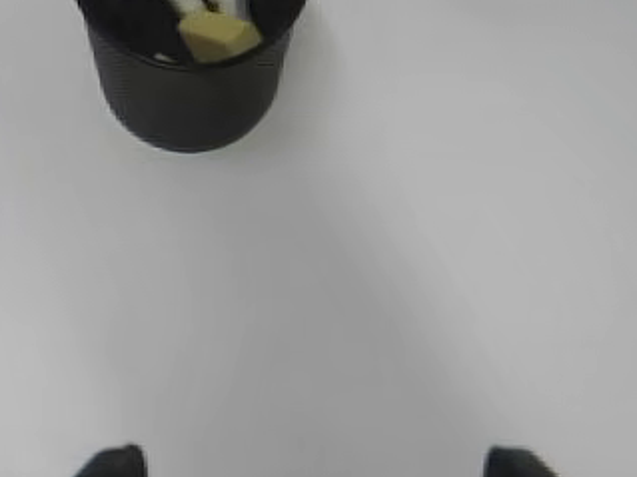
What's the range from the camera to the spot at (498,4), in metres?
0.447 metres
How far away from the viewer does the spot at (434,134) sit, in metres?
0.432 metres
How far do you reckon the spot at (372,74) is from the spot at (498,4), in metres?
0.067 metres
Say the depth of the spot at (510,28). I need it in metres.
0.446 metres
How far into the scene is the spot at (372,74), counting from the camera, in metres?
0.434 metres
The spot at (16,402) — depth, in metres?
0.391 metres
i need the depth for the spot at (268,334)
I need it in metres.
0.407 metres
